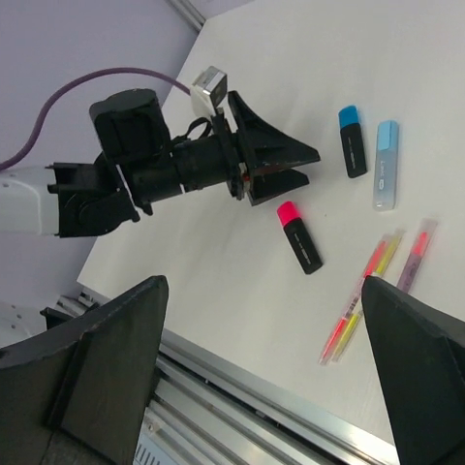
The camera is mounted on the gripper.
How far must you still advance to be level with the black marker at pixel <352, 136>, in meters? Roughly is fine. 0.32 m
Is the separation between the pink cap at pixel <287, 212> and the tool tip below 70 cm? Yes
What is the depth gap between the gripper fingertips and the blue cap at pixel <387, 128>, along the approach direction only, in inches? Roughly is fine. 12 in
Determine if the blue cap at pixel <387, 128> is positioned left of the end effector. No
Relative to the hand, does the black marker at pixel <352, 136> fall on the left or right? Right
